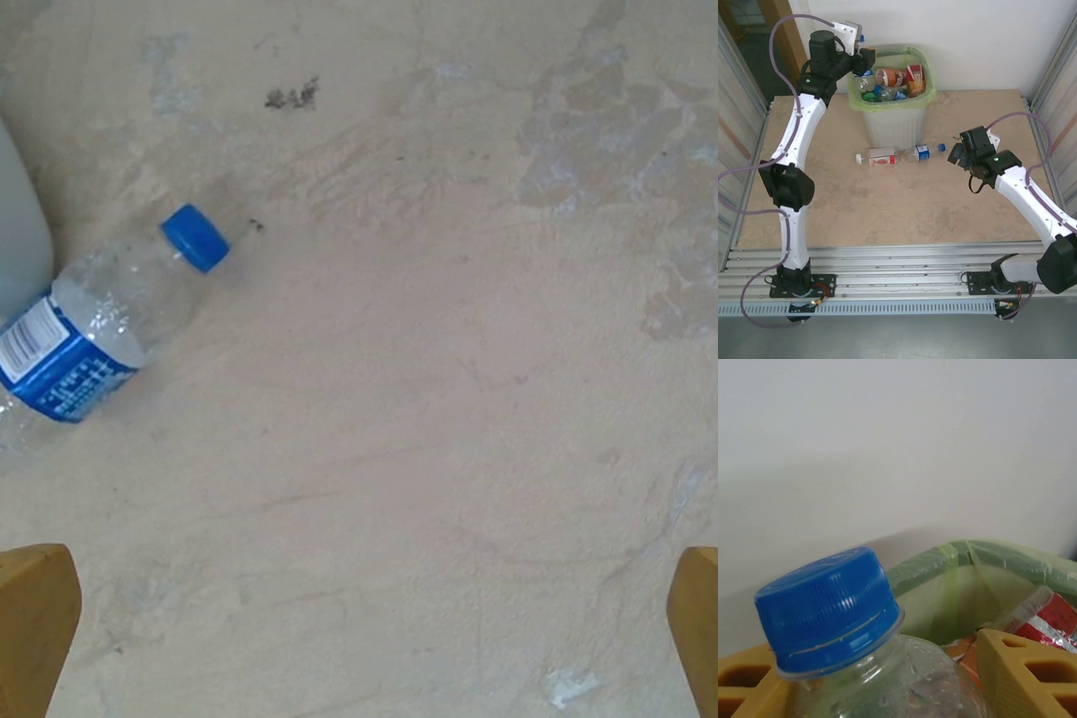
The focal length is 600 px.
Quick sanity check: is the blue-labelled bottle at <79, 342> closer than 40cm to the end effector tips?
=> yes
